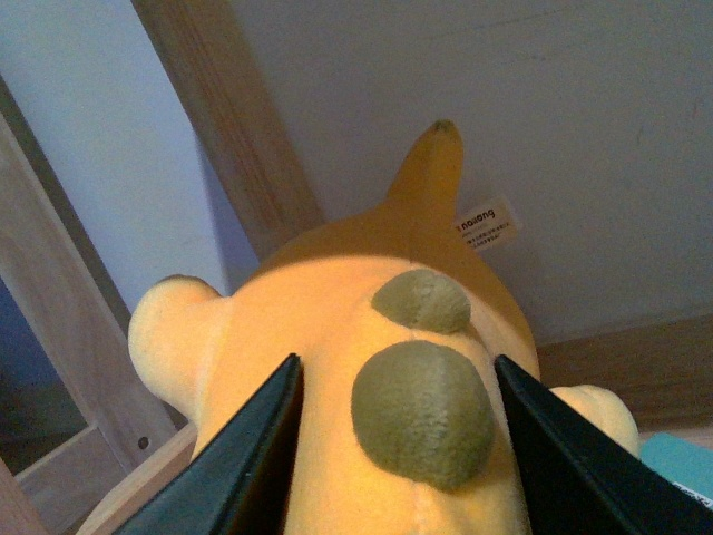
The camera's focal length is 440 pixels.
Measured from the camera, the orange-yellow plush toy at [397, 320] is 3 inches away.
